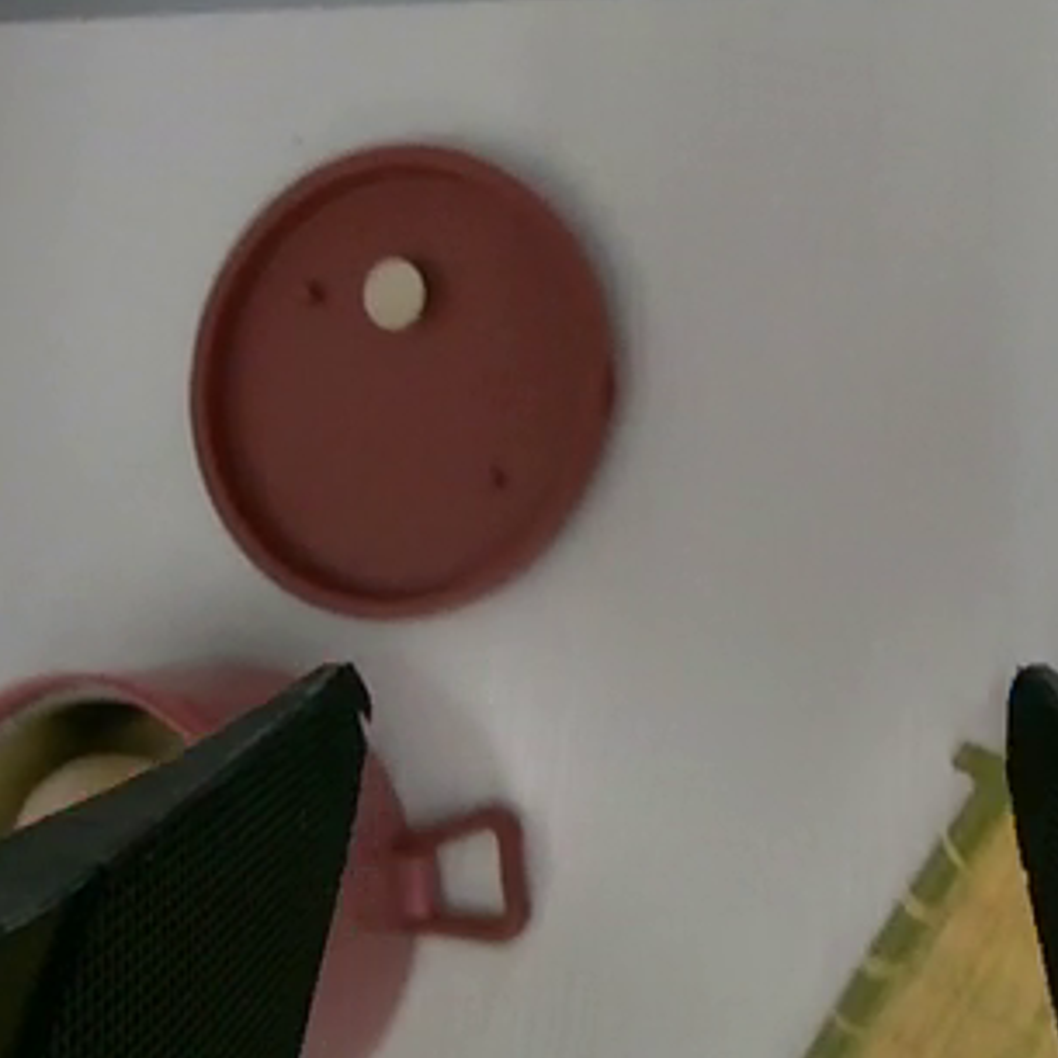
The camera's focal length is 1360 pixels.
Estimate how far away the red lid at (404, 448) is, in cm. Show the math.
Real span ≈ 14.0 cm
Edge pixels: (404, 147), (404, 612)
Span in pixels = 612 - 147 = 465 px
Depth = focal length × real span / span in pixels = 1360 × 14.0 / 465 = 40.9 cm
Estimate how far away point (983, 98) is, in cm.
36.7
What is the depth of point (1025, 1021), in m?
0.341
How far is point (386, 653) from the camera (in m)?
0.416
